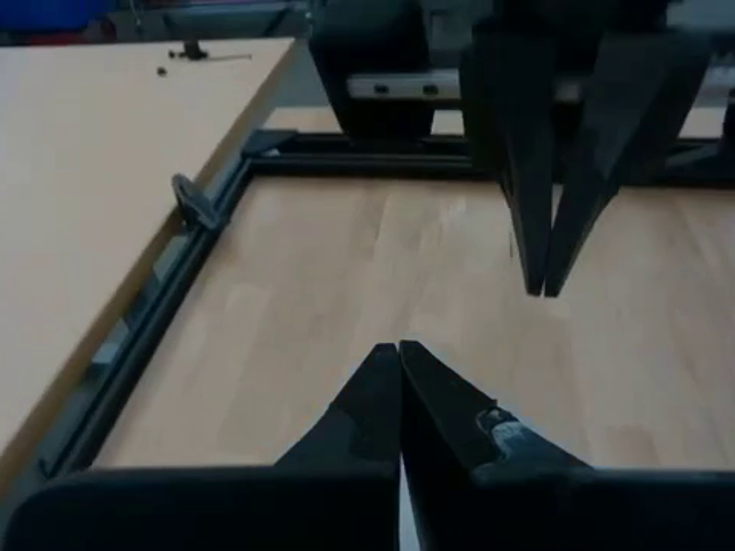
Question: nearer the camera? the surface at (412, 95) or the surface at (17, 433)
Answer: The surface at (412, 95) is in front.

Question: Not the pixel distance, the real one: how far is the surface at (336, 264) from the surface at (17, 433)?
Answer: approx 290 mm

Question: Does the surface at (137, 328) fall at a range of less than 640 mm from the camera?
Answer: Yes.

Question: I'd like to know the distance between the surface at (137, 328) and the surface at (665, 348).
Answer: Straight line: 422 mm.

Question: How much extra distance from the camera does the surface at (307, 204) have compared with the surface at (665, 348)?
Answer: The surface at (307, 204) is 163 mm farther back.

